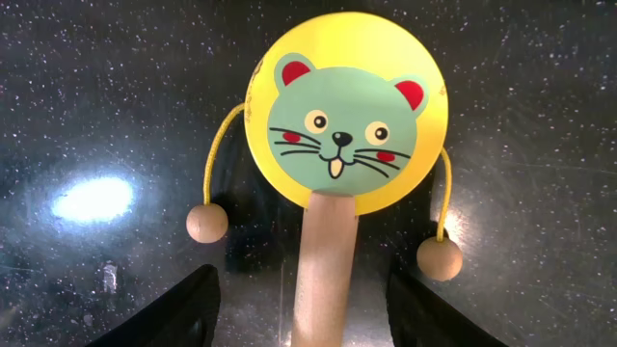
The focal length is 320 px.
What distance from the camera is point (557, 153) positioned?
0.083m

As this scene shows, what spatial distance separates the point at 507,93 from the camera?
0.081 meters

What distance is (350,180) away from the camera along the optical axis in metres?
0.075

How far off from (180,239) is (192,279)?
21mm

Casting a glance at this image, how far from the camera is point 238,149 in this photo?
91mm

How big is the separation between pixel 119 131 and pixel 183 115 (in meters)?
0.021

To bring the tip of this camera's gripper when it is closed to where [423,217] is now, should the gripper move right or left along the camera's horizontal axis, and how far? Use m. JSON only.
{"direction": "right", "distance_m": 0.033}

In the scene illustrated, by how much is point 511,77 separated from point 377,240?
5.5 centimetres

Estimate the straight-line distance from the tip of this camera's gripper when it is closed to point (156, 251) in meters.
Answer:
0.049

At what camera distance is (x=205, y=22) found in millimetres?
84

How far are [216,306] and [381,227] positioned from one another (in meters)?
0.053

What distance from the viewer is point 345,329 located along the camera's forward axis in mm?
97

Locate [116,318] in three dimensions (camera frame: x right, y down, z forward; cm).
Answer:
(-6.7, 5.0, 11.0)

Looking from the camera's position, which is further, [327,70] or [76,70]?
[76,70]

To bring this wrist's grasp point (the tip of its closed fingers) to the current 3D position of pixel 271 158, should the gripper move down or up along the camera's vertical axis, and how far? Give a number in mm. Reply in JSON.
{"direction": "up", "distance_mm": 35}

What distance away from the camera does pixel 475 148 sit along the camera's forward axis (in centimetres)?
8.4

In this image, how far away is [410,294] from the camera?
76 mm

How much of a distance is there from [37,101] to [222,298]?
0.272 feet

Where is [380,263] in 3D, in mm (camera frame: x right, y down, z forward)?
(22, 26, 95)

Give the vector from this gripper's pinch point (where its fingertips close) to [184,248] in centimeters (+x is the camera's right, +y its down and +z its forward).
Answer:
(-3.9, -0.8, 0.1)

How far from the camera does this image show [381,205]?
0.077 metres

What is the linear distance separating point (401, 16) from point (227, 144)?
0.187ft

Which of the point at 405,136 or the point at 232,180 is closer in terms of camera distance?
the point at 405,136

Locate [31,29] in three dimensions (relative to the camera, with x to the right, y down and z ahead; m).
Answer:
(-0.079, -0.042, 0.090)

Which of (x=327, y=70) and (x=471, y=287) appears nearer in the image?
(x=327, y=70)
